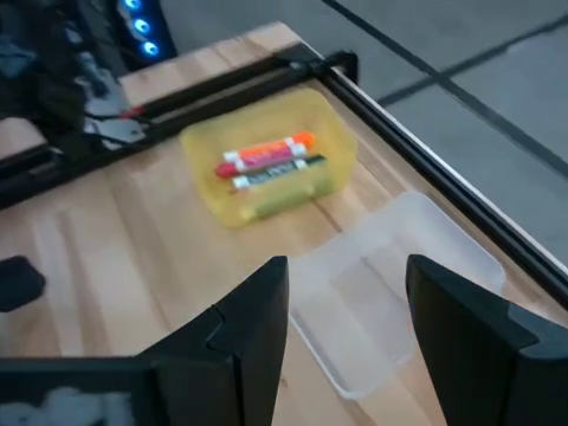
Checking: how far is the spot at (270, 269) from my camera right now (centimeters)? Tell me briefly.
Relative to the camera, the spot at (270, 269) sits at a depth of 9.6 cm.
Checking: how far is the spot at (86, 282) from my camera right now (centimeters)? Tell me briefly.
Relative to the camera, the spot at (86, 282) sits at a depth of 44.4 cm.
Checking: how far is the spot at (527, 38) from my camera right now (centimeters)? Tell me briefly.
Relative to the camera, the spot at (527, 38) sits at a depth of 208.4 cm.
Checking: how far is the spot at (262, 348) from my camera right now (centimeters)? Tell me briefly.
Relative to the camera, the spot at (262, 348) sits at a depth of 7.4 cm.
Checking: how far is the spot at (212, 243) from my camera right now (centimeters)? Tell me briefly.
Relative to the camera, the spot at (212, 243) sits at a depth of 45.8 cm.
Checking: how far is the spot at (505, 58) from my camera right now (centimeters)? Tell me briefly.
Relative to the camera, the spot at (505, 58) sits at a depth of 198.9 cm.
